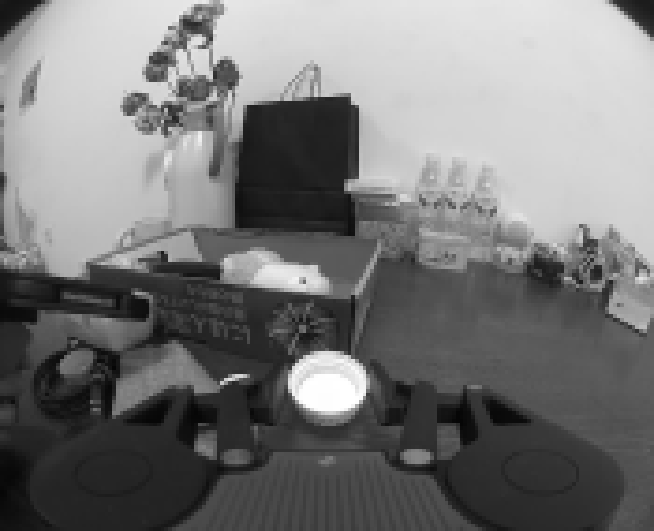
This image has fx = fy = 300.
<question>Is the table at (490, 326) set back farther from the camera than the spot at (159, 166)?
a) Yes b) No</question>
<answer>b) No</answer>
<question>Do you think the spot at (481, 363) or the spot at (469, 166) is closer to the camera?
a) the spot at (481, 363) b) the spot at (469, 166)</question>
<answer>a) the spot at (481, 363)</answer>
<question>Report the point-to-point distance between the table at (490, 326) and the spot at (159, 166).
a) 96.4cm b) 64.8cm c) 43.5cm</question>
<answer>a) 96.4cm</answer>
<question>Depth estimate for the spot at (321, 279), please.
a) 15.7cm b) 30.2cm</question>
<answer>b) 30.2cm</answer>
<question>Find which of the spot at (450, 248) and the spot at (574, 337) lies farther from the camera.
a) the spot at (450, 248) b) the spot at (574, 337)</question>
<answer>a) the spot at (450, 248)</answer>
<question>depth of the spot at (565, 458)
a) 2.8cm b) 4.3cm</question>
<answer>b) 4.3cm</answer>
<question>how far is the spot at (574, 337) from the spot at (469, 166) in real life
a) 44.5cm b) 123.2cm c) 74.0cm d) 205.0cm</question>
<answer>a) 44.5cm</answer>
